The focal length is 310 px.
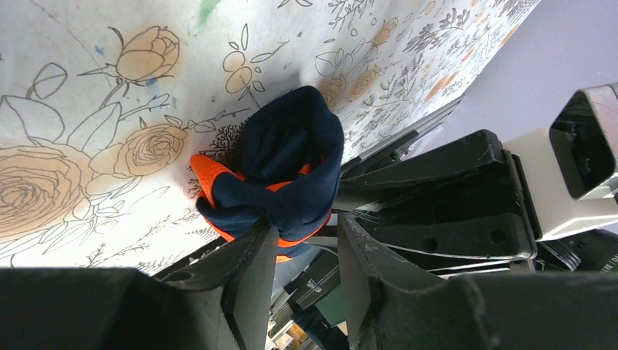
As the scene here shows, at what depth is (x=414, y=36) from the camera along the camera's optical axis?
0.722ft

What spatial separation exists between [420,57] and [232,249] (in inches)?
9.44

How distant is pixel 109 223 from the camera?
130 mm

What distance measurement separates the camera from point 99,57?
0.080m

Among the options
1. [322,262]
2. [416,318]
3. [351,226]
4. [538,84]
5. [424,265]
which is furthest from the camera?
[322,262]

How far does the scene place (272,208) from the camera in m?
0.123

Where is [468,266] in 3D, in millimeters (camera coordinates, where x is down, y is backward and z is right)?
(50, -175, 89)

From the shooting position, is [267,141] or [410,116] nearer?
[267,141]

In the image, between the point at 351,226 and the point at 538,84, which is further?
the point at 538,84

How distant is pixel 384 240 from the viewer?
0.582ft

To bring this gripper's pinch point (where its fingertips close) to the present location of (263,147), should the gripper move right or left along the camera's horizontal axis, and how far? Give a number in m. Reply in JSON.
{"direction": "left", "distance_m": 0.019}

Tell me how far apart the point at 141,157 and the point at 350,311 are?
9.2 centimetres

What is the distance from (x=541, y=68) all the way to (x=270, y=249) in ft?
2.002

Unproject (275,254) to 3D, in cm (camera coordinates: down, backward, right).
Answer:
(3.1, -12.8, -1.4)

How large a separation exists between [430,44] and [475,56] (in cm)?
22.0

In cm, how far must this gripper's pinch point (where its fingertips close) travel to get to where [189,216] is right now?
7.1

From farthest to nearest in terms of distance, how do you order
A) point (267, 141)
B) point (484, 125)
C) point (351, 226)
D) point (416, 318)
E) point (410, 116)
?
1. point (484, 125)
2. point (410, 116)
3. point (267, 141)
4. point (351, 226)
5. point (416, 318)

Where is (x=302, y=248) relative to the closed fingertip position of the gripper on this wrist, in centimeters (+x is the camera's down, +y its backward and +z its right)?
(2.6, -5.4, -0.3)

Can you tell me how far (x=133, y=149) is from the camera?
111 mm

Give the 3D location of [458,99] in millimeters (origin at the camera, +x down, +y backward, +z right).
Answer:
(-154, -607, 289)

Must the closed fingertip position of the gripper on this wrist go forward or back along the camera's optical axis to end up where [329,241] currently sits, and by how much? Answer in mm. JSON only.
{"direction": "forward", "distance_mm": 42}

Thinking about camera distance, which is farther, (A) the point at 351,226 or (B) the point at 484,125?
(B) the point at 484,125

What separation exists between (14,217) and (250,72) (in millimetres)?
92

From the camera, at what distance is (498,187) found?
17.0 centimetres

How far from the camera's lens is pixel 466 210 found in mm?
182

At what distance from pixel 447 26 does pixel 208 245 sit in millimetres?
257

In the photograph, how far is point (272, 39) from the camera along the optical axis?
12.1cm
